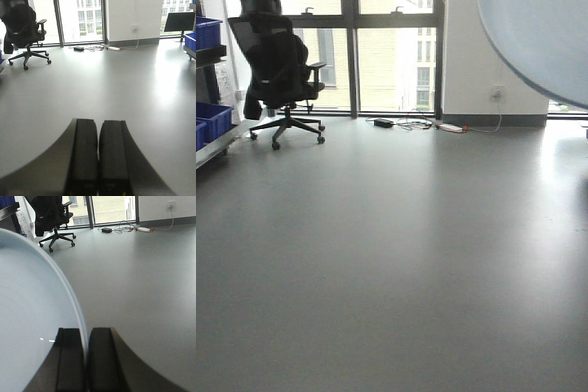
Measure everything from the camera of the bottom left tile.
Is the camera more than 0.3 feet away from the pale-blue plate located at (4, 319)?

Yes

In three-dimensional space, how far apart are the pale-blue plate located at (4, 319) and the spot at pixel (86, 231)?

12 feet

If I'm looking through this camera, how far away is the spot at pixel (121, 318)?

5 feet

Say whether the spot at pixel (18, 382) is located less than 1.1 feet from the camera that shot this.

Yes

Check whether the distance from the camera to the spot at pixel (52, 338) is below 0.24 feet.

No

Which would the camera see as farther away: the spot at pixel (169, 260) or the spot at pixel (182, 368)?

The spot at pixel (169, 260)

